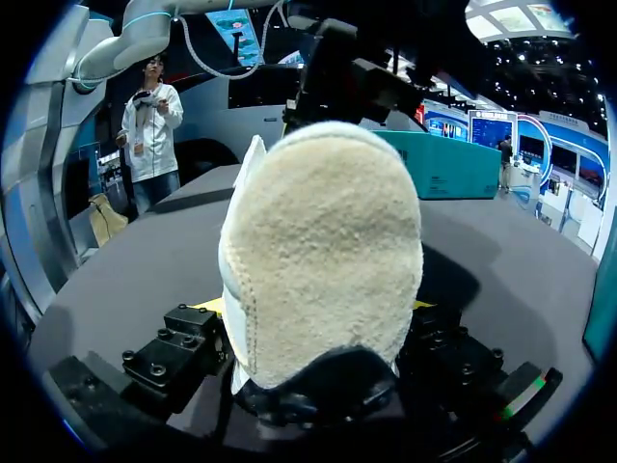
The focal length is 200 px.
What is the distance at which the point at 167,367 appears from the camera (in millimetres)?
37

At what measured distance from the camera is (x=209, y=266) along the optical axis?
0.194 meters

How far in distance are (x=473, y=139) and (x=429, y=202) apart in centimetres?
614.4

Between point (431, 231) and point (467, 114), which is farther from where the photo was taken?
point (467, 114)

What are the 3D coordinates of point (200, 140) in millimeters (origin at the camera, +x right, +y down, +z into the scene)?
(-1445, -1048, 2176)

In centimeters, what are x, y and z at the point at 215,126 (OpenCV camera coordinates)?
(-123.9, -121.2, 218.0)

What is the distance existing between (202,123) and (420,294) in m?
2.842

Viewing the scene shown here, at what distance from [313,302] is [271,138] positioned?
254.8 cm

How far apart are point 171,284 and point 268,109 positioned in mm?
2539

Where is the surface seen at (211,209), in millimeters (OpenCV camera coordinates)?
(-188, -23, 346)

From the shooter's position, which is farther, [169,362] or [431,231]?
[431,231]

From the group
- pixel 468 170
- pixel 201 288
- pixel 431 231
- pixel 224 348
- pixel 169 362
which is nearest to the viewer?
pixel 169 362

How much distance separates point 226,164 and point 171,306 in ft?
8.199

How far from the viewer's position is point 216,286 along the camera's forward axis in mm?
166

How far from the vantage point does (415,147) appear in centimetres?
38.6

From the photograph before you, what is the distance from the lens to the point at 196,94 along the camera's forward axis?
6.586ft

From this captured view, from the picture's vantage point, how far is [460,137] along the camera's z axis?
422.0 cm

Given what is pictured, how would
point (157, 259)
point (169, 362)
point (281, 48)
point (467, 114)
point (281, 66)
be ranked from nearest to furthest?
point (169, 362) < point (157, 259) < point (281, 66) < point (281, 48) < point (467, 114)

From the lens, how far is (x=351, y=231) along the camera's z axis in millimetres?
53

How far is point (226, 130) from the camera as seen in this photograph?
7.261ft

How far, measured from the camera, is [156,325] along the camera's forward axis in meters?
0.113

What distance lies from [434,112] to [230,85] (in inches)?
187.71
